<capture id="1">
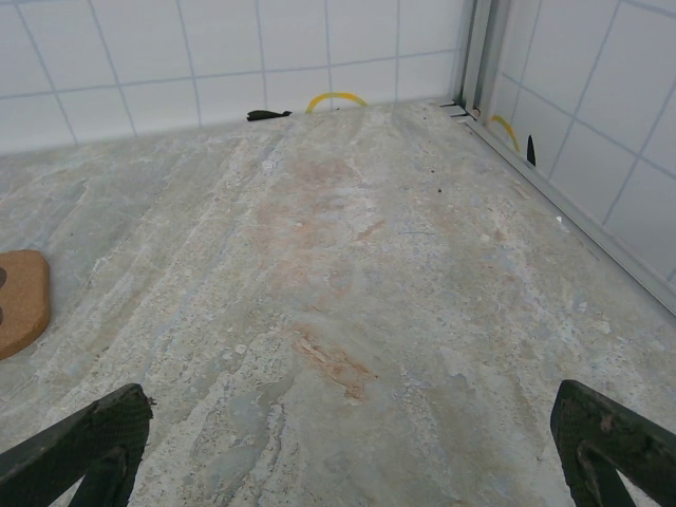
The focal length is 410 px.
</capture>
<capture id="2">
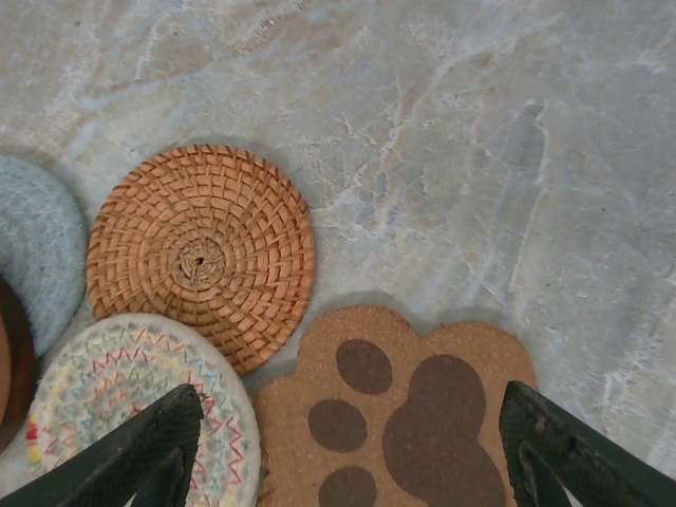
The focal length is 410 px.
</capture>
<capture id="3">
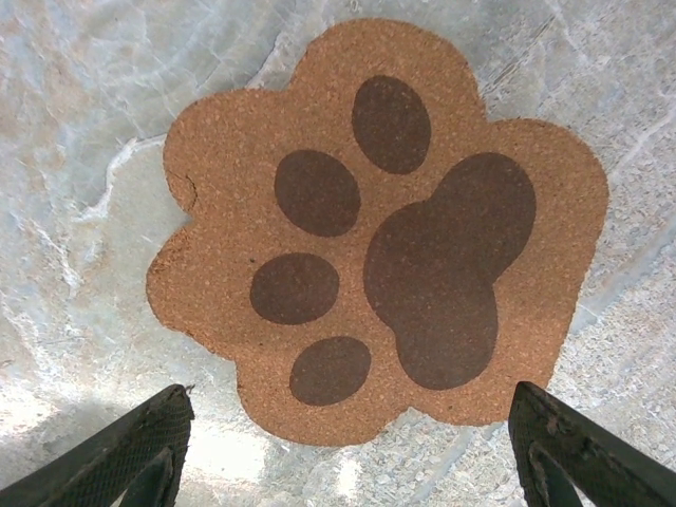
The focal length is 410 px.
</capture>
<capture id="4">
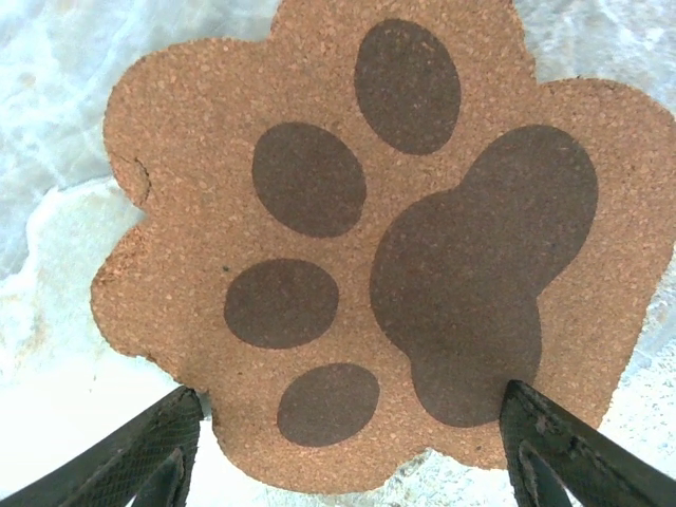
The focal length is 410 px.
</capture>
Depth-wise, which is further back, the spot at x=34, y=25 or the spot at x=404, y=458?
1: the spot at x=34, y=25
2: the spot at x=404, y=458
2
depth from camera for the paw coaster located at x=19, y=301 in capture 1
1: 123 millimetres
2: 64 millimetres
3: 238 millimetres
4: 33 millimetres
3
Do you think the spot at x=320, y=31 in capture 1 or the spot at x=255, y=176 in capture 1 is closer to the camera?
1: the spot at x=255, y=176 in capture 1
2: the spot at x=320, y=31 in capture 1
1
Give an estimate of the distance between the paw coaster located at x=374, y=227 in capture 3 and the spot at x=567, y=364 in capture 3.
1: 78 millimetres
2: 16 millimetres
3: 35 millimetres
1
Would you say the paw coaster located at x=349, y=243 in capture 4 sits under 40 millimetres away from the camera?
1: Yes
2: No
2
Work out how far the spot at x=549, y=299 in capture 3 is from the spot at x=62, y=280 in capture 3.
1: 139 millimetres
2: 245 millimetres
1
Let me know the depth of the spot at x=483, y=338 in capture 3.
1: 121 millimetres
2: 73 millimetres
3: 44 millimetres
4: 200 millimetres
1
